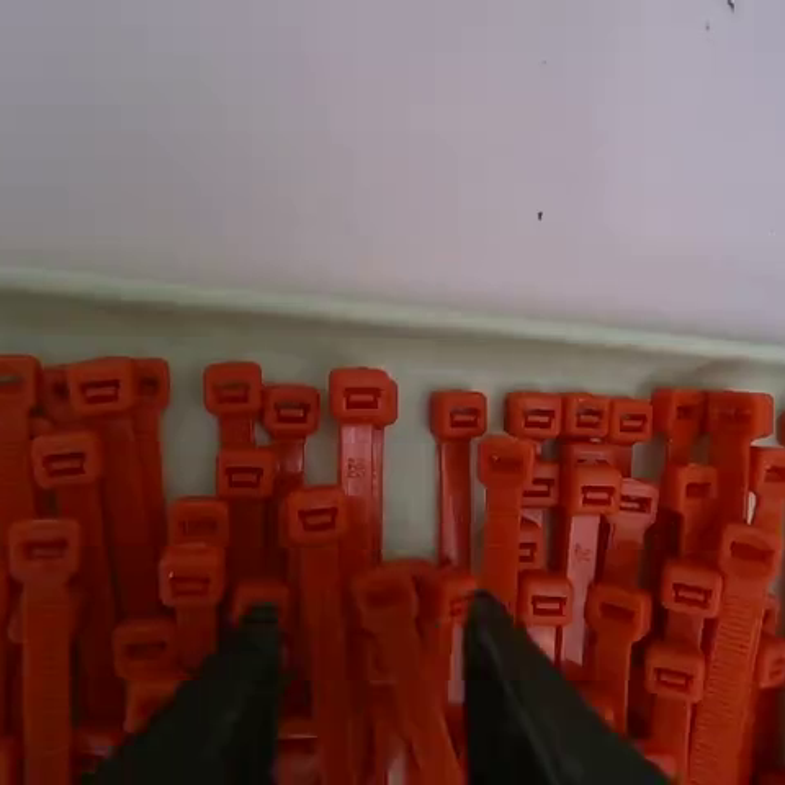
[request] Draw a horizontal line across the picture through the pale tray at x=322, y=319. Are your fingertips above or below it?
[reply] below
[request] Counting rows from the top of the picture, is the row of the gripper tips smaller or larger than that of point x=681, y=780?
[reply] smaller
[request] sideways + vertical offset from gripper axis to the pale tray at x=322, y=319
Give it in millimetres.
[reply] 8 mm to the left; 38 mm up
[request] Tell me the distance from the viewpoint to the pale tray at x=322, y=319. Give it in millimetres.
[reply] approx. 105 mm
